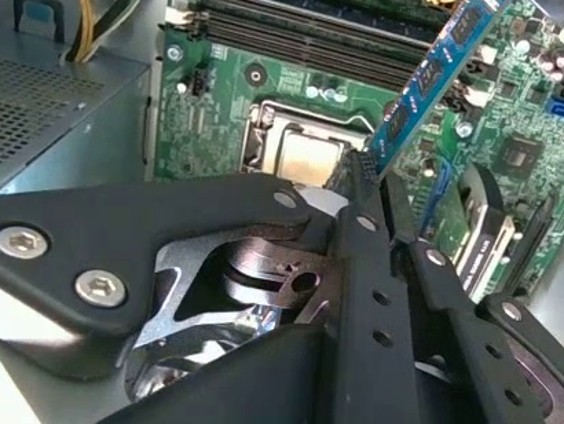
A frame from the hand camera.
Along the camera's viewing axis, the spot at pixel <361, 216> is 126 millimetres out.
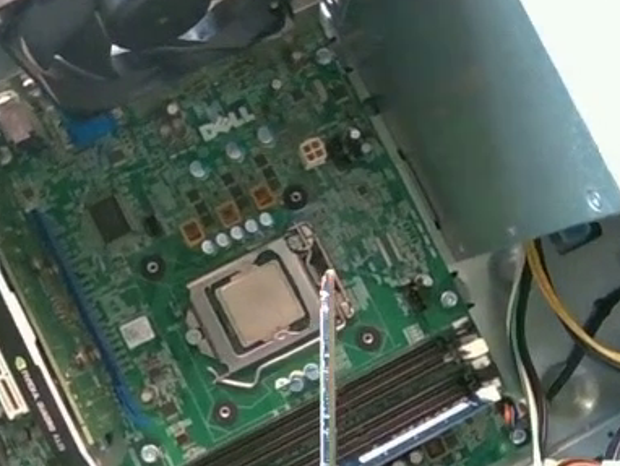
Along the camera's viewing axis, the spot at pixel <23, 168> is 302 millimetres out.
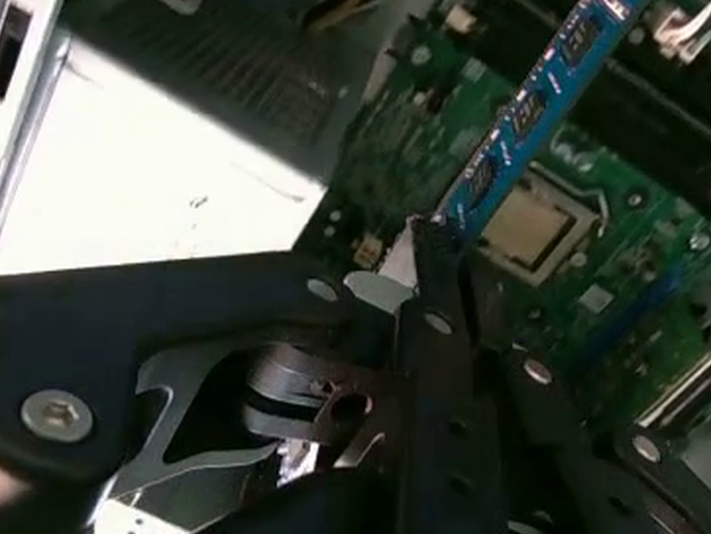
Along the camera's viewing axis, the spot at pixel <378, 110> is 356 millimetres out.
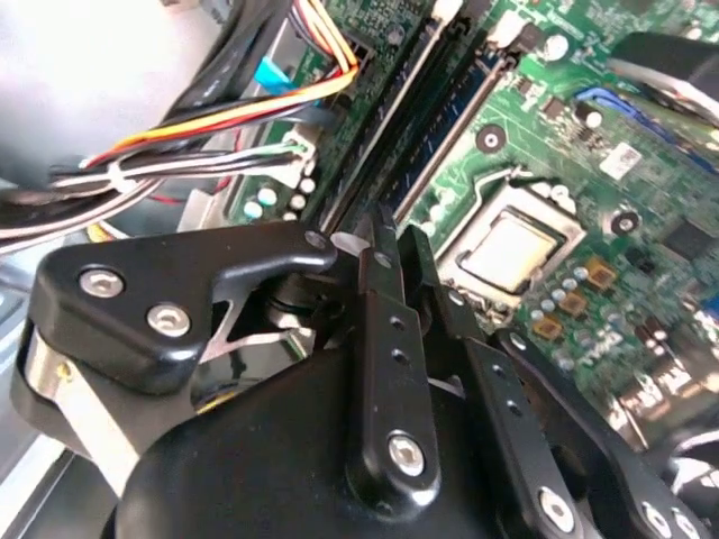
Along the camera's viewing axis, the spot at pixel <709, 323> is 220 millimetres out.
